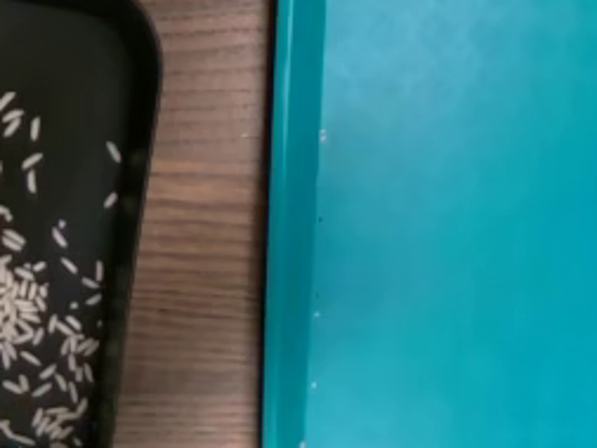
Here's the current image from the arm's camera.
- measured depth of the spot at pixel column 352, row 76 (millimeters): 253
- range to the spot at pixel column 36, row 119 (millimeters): 240
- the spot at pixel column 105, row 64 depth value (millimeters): 240
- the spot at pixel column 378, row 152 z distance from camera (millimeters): 258
